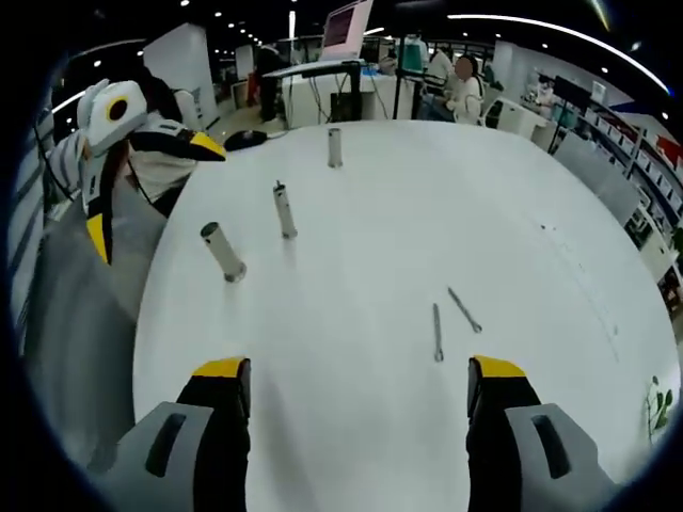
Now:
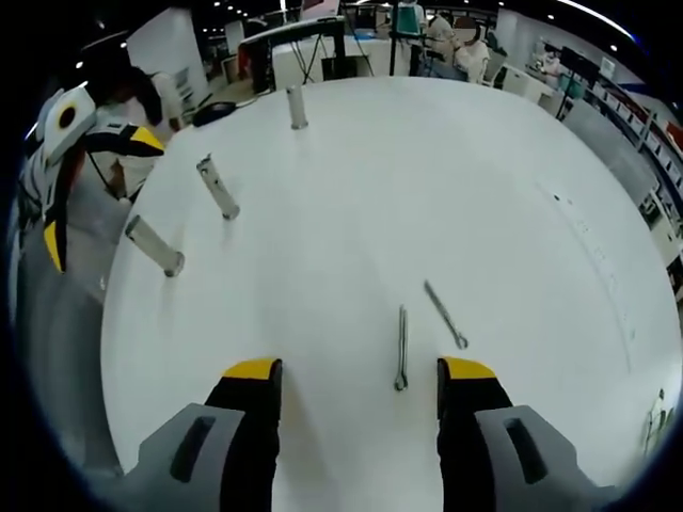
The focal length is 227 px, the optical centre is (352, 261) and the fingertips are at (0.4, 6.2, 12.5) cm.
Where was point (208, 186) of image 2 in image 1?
[278, 207]
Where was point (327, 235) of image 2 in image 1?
[373, 255]
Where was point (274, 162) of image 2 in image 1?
[320, 194]
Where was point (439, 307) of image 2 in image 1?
[459, 304]
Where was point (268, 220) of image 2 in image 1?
[324, 241]
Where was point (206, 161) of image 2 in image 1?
[282, 187]
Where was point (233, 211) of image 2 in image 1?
[292, 232]
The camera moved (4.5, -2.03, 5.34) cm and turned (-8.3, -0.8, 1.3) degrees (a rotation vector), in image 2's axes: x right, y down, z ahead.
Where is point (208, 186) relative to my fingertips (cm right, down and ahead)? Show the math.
Match in image 1: (278, 207)
Lens distortion: too large to triangulate
Depth ≈ 15.1 cm
Right of the camera ≈ -11.8 cm
Down from the camera ≈ -6.1 cm
From the fingertips = (right, down, depth) - fingertips = (-11.8, -6.1, 15.1) - (0.4, 6.2, 12.5) = (-12.2, -12.3, 2.6) cm
Between the fingers? no
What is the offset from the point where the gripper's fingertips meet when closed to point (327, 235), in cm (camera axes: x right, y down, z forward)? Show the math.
Match in image 1: (373, 255)
Lens distortion: small
With the camera's turn undone = (373, 255) rotated by (8.3, 0.8, -1.3) degrees = (376, 221)
Parallax in x = 376 - 327 = 49 px
Pixels from centre = 376 - 352 = 24 px
Depth = (focal length * move right - pixels from centre * move ahead) / parallax = (227 * 4.5 - 24 * 5.34) / 49 = (1021.5 - 128.16) / 49 = 893.34 / 49 = 18.2 cm
Right of the camera = (x - centre x) * depth / focal length = (327 - 352) * 18.2 / 227 = -2.0 cm
Down from the camera = (y - centre y) * depth / focal length = (235 - 261) * 18.2 / 227 = -2.1 cm
From the fingertips = (right, down, depth) - fingertips = (-2.0, -2.1, 18.2) - (0.4, 6.2, 12.5) = (-2.4, -8.3, 5.7) cm
Between the fingers? no
